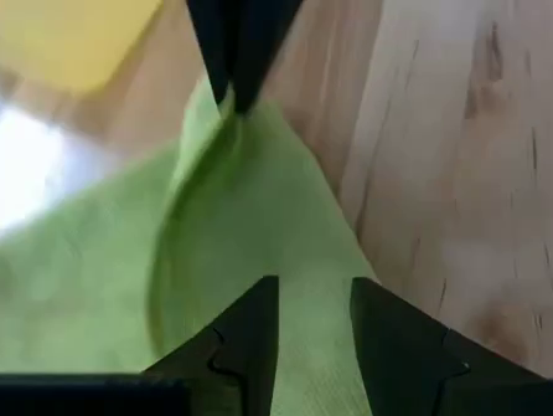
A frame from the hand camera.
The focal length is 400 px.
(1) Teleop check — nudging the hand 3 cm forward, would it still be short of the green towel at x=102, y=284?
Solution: yes
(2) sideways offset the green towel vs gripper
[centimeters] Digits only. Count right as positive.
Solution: -8.8
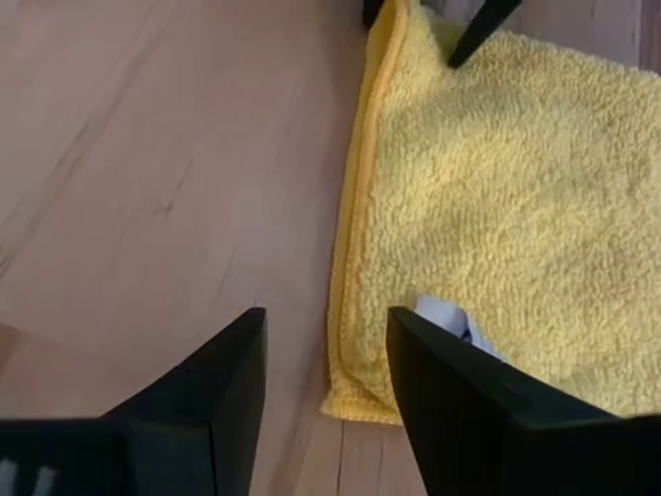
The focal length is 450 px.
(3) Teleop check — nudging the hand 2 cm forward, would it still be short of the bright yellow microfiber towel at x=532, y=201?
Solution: yes
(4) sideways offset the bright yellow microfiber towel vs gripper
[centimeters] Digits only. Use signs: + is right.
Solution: +7.2
